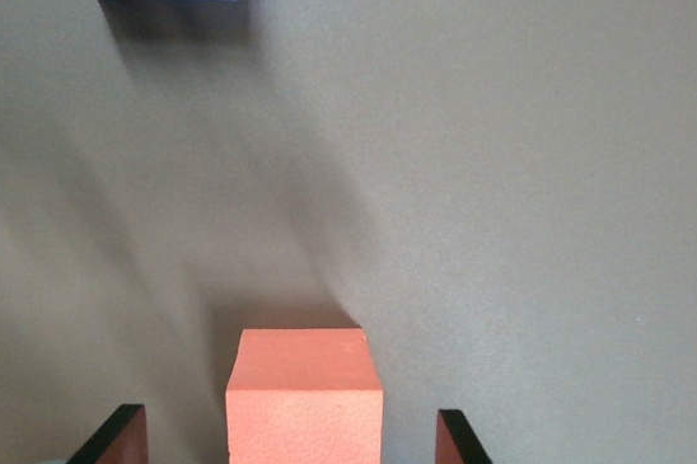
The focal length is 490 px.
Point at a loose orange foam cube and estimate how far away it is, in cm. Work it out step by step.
Position in the image: (304, 423)
Opposite edges: (227, 428), (382, 425)
Size in the image = sqrt((382 - 227)**2 + (428 - 425)**2) = 155 px
Real size ~ 5.9 cm
Depth = focal length * real size / size in the image = 490 * 5.9 / 155 = 18.7 cm
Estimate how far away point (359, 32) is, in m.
0.217
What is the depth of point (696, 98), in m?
0.226
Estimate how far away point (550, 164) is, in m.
0.230
